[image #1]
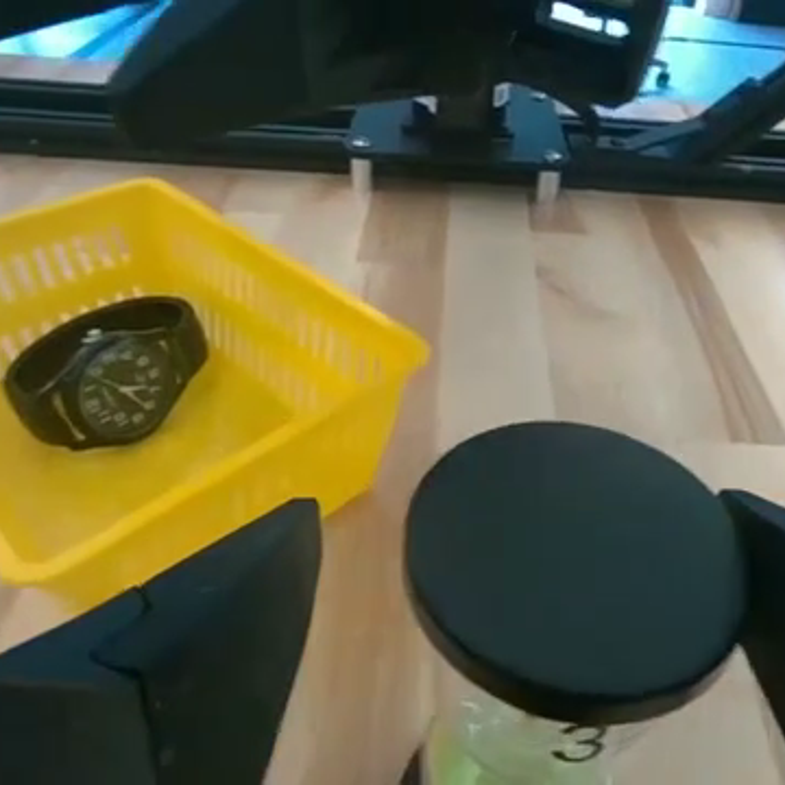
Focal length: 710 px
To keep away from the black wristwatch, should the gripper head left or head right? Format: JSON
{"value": "right"}

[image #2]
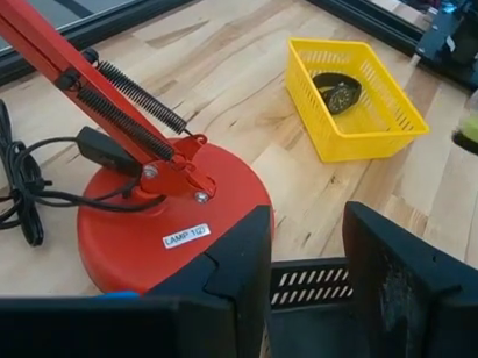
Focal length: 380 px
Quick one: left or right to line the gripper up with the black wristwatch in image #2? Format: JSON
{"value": "right"}

